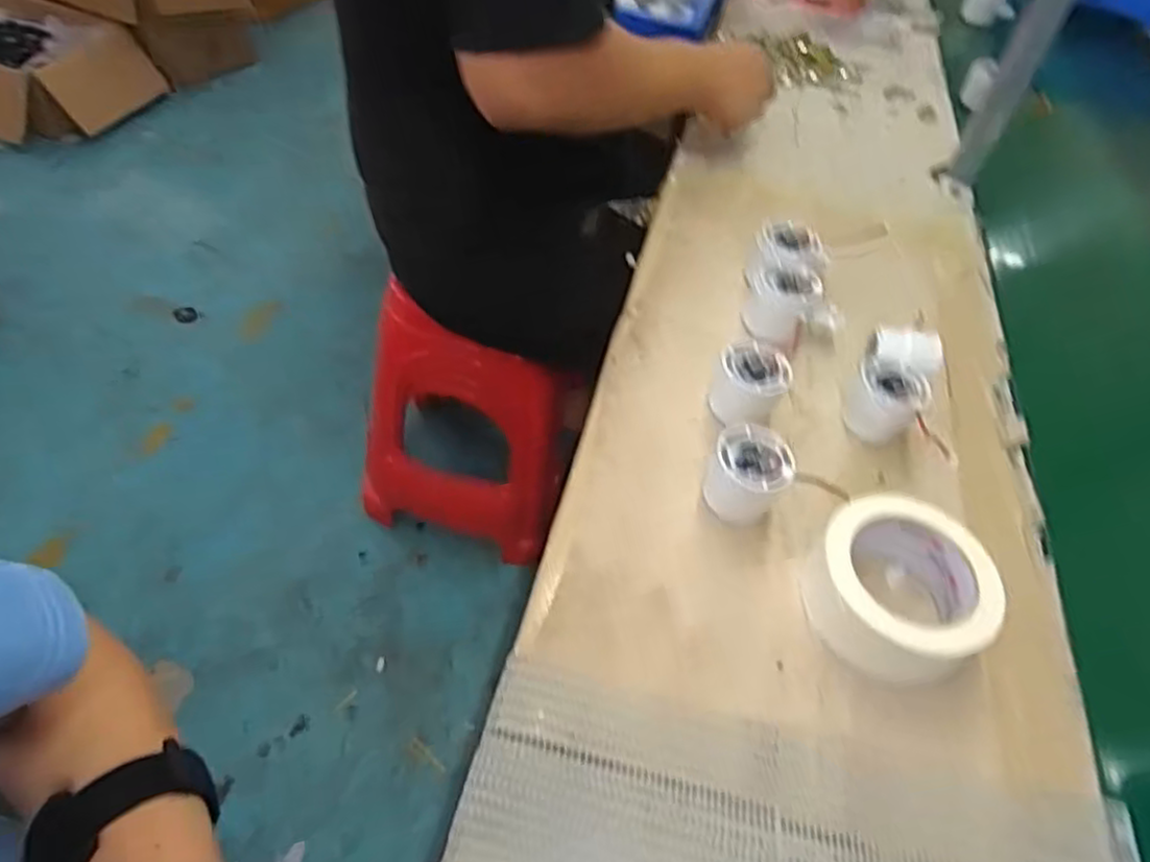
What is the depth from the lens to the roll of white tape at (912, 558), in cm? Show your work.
Opposite edges: (800, 588), (1005, 588)
True size parallel to the image plane ≈ 13.0 cm
Size in pixels = 1005 − 800 = 205 px
Focal length ≈ 750 px
Distance = focal length × true size / size in pixels = 750 × 13.0 / 205 = 47.6 cm
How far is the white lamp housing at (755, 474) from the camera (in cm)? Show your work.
Opposite edges: (748, 424), (748, 524)
True size parallel to the image plane ≈ 7.0 cm
Size in pixels = 524 − 424 = 100 px
Distance = focal length × true size / size in pixels = 750 × 7.0 / 100 = 52.5 cm
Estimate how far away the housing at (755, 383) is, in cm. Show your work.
Opposite edges: (748, 339), (748, 423)
True size parallel to the image plane ≈ 6.5 cm
Size in pixels = 423 − 339 = 84 px
Distance = focal length × true size / size in pixels = 750 × 6.5 / 84 = 58.0 cm
